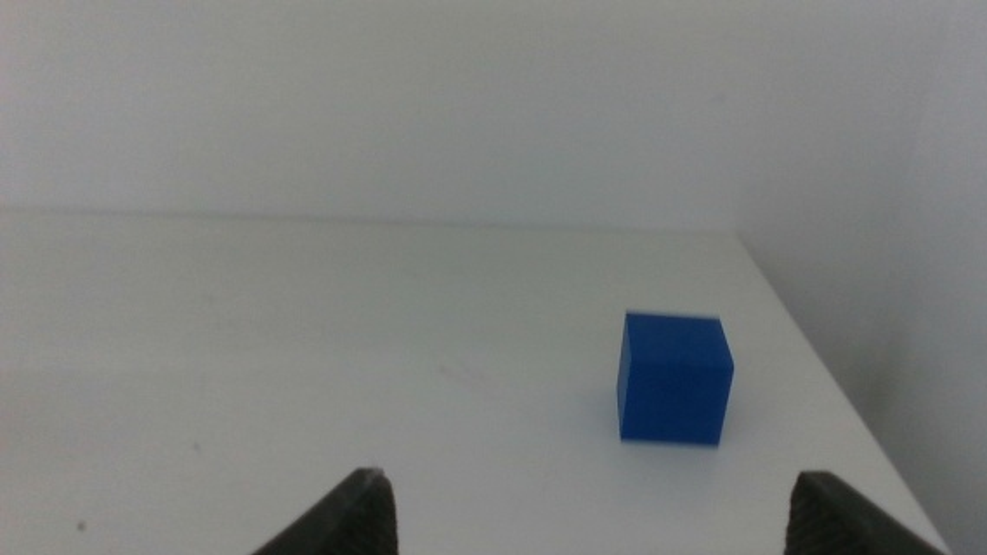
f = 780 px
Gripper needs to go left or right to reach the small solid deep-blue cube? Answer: right
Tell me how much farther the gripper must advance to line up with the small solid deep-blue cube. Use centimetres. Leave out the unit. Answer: 24.3
